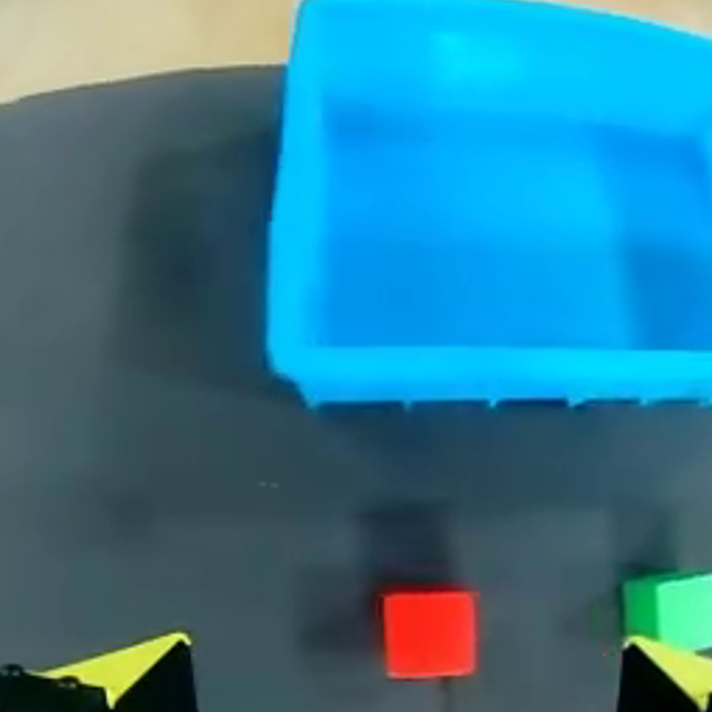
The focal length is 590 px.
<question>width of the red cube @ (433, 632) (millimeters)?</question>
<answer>It's about 33 mm across.</answer>
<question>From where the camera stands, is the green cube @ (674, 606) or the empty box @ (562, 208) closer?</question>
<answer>That would be the green cube.</answer>
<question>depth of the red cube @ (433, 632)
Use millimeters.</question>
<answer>Approximately 192 mm.</answer>
